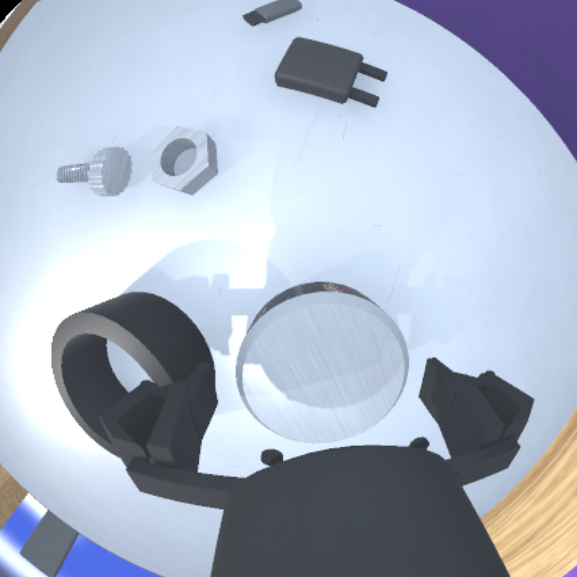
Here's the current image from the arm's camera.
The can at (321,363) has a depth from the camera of 0.109 metres.
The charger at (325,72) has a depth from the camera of 0.103 metres.
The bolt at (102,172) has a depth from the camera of 0.102 metres.
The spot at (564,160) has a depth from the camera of 0.111 metres.
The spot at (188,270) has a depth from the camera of 0.139 metres.
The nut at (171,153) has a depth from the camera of 0.118 metres.
